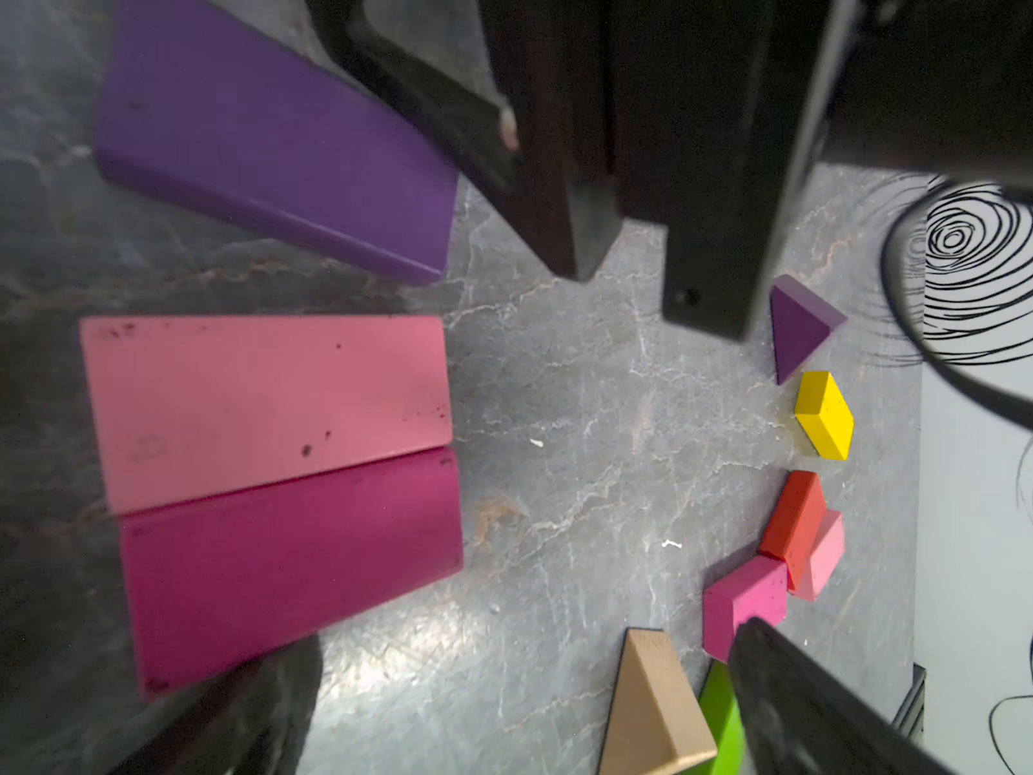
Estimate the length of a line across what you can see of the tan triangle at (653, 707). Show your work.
Actual span ≈ 3.4 cm
Endpoints: (613, 699), (703, 717)
Span in the image = sqrt((703 - 613)^2 + (717 - 699)^2) = 92 px
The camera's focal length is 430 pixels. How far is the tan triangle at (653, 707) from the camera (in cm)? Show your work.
Depth = focal length * actual span / span in the image = 430 * 3.4 / 92 = 15.9 cm
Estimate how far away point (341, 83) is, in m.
0.08
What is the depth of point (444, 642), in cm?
11.9
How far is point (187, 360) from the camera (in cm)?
7.0
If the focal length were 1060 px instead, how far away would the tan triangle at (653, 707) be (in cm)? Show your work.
Depth = focal length * actual span / span in the image = 1060 * 3.4 / 92 = 39.2 cm
